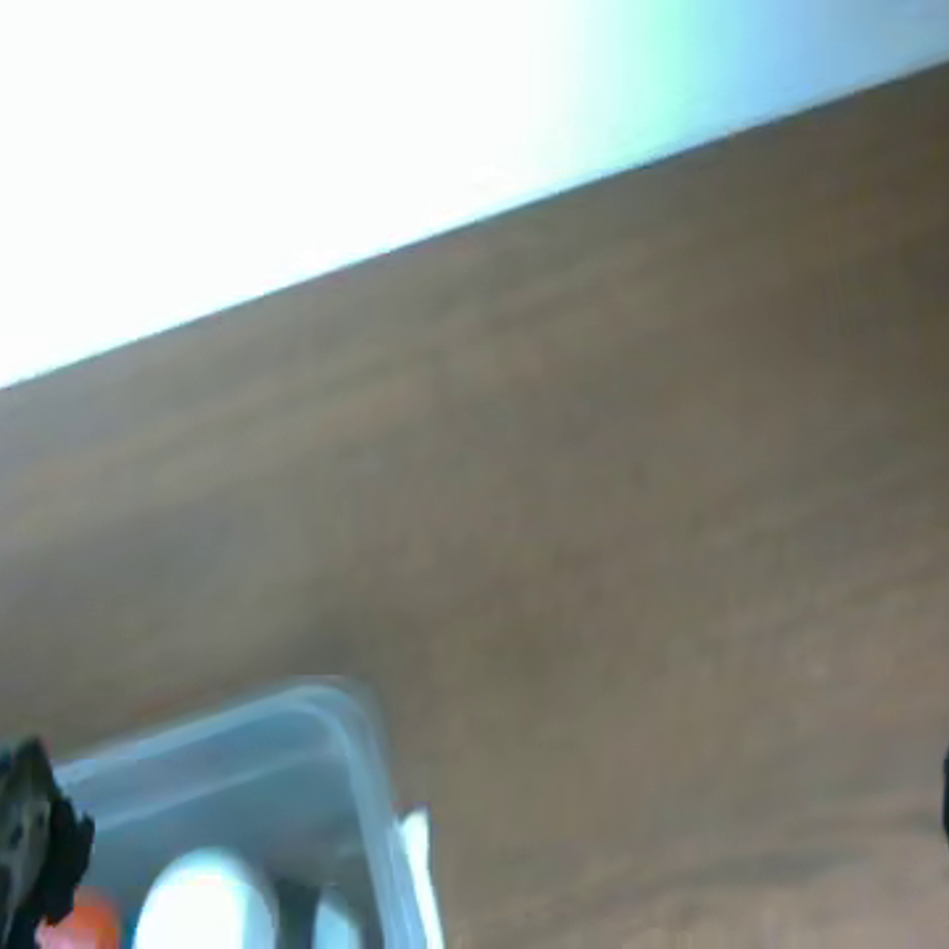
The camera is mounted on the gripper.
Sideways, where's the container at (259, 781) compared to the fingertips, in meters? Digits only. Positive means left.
0.071

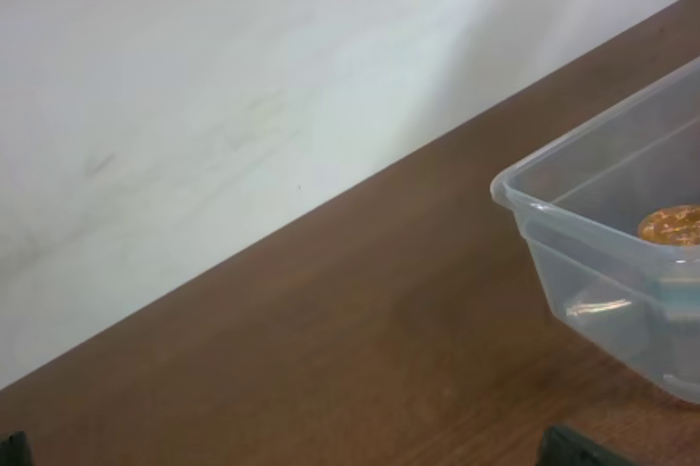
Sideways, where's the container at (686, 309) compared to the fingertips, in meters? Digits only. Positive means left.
-0.164

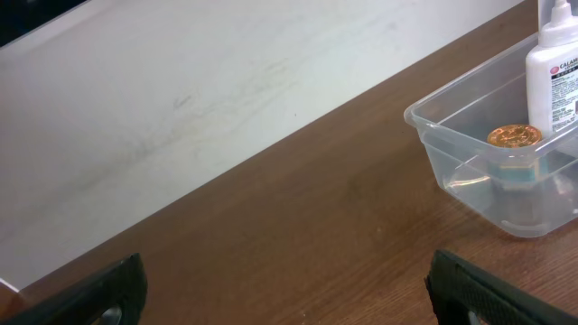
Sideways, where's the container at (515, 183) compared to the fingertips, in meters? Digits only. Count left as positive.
-0.164

